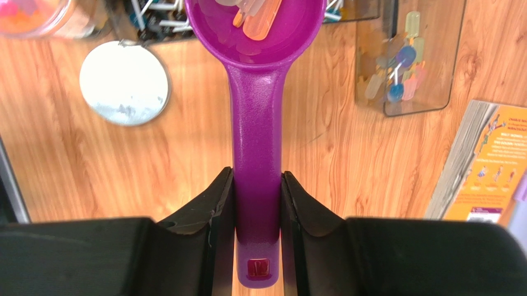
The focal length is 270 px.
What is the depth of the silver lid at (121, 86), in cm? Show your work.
True size: about 8.4 cm
Edge pixels: (102, 116), (147, 49)
Size in pixels = sqrt((147 - 102)^2 + (116 - 49)^2) = 81 px
Distance from the camera = focal length * true size / size in pixels = 270 * 8.4 / 81 = 28.0 cm
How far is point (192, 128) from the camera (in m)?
0.31
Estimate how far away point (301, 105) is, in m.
0.32
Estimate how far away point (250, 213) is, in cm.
11.8
